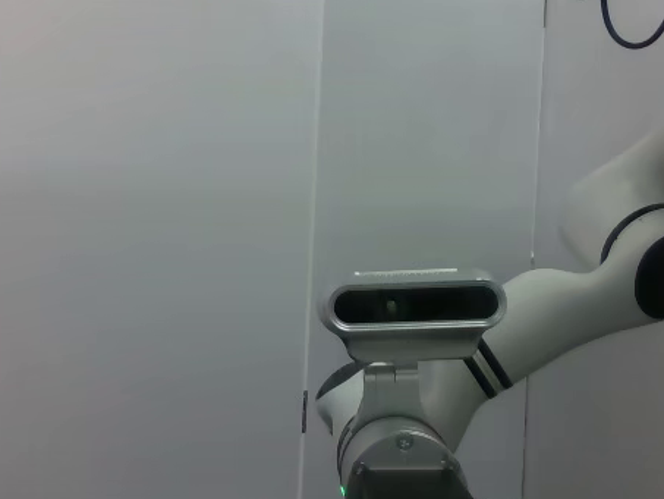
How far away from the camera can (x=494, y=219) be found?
1.314 m

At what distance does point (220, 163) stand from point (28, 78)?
210 millimetres

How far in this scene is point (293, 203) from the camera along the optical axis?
90.6cm

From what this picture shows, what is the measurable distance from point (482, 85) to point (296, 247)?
53.2 cm

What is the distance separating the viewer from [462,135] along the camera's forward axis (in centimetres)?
130.3

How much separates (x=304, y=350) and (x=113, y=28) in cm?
37.6

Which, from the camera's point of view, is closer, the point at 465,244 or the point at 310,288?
the point at 310,288

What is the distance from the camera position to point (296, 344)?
0.907 meters

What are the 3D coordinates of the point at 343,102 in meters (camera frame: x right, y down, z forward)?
(0.016, -0.205, 1.239)

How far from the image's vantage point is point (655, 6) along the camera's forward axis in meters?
1.376

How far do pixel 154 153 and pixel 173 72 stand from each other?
0.275 ft

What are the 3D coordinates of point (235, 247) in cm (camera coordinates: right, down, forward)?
(-9.8, -0.2, 89.7)

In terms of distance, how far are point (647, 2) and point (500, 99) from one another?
0.280 m

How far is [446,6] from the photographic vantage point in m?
1.299

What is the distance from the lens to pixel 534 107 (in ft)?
4.344

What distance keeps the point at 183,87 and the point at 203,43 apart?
0.049 m

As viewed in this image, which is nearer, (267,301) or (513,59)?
(267,301)

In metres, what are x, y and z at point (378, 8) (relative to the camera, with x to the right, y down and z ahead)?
(0.066, -0.344, 1.276)

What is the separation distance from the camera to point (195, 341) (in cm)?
89.2

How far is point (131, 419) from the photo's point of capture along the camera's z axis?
2.906 ft

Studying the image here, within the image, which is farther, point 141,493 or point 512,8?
point 512,8
